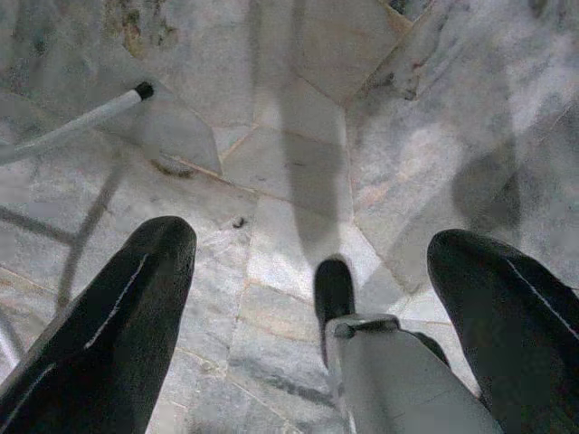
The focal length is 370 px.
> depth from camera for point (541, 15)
About 64.4 centimetres.
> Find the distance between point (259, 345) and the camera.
About 64.2 centimetres.
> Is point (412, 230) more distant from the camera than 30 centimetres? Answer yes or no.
Yes.
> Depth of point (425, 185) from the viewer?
About 64.1 centimetres.
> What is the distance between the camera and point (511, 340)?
About 6.9 centimetres.
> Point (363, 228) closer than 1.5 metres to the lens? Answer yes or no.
Yes.
